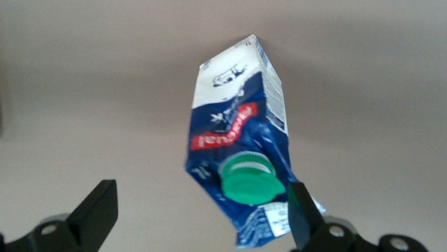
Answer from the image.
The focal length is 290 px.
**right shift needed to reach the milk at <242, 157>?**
yes

